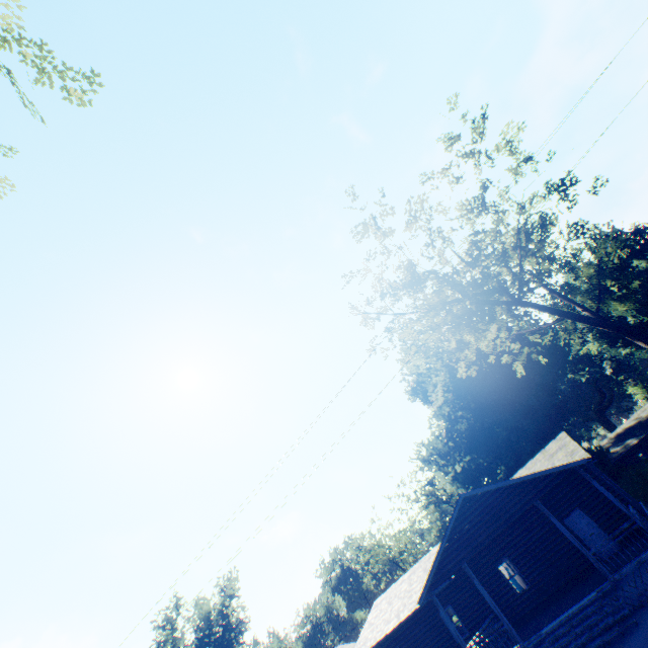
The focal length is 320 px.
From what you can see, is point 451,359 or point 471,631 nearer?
point 471,631

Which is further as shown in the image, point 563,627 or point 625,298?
point 625,298

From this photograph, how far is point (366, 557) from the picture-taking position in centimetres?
6750

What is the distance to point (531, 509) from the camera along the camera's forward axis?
64.0 feet

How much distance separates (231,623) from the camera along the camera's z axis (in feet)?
243

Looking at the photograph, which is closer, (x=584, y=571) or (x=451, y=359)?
(x=584, y=571)

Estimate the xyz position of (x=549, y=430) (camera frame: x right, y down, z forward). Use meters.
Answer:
(26.25, 12.45, 37.75)

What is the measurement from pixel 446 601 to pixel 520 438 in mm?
19825

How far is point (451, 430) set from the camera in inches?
1491

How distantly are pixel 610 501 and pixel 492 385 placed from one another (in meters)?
20.3

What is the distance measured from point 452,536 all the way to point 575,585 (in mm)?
6762

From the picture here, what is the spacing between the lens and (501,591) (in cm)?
1923

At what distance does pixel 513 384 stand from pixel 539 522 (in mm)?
26733

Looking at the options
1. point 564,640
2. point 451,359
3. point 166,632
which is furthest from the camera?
point 166,632

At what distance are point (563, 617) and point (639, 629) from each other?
2797 mm

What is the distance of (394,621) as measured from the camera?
853 inches

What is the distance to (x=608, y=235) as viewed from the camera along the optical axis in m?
54.5

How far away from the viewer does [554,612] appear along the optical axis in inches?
616

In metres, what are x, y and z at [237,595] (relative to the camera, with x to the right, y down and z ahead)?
(-19.60, 61.57, 73.38)

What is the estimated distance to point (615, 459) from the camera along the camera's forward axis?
39188mm

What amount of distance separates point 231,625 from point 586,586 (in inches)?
3444

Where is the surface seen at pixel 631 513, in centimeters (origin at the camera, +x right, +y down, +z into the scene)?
(1284, 793, 1354)

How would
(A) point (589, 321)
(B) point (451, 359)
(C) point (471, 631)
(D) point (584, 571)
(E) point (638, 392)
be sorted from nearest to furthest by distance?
1. (A) point (589, 321)
2. (D) point (584, 571)
3. (C) point (471, 631)
4. (B) point (451, 359)
5. (E) point (638, 392)
